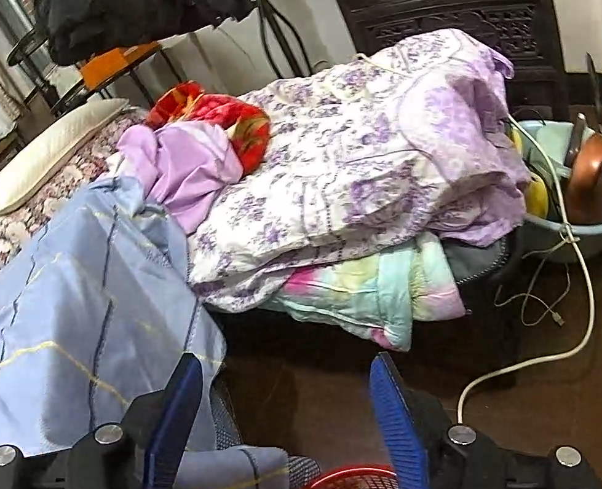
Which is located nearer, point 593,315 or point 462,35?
point 593,315

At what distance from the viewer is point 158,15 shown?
2.810 ft

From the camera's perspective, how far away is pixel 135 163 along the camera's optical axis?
67.4 cm

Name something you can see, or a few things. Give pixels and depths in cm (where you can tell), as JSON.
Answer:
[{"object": "blue sheet", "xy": [59, 340], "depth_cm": 28.9}, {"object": "white cable", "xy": [562, 355]}]

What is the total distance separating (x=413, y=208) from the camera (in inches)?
15.82

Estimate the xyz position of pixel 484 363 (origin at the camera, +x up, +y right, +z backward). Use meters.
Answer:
(-0.209, 0.333, -0.601)

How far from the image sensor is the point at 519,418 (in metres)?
0.502

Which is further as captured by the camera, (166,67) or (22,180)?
(166,67)

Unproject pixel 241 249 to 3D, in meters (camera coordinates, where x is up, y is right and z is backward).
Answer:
(-0.006, -0.082, -0.518)

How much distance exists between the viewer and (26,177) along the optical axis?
1.058 metres

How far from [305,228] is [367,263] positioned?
0.086 metres

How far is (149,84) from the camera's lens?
167.2 centimetres

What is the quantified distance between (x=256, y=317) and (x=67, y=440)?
0.695 meters

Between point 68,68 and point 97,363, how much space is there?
2.165 metres

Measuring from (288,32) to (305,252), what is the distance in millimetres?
998

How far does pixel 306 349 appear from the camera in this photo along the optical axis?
2.587 feet

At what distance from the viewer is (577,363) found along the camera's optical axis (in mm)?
513

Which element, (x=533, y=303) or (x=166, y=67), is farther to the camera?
(x=166, y=67)
